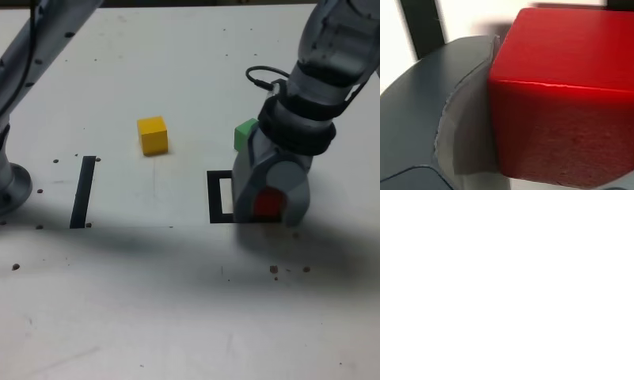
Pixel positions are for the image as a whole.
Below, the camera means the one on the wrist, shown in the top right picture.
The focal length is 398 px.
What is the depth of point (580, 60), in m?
0.104
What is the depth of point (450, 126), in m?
0.087
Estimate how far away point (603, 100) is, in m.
0.096
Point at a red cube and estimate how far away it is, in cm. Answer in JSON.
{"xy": [570, 98], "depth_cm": 9.8}
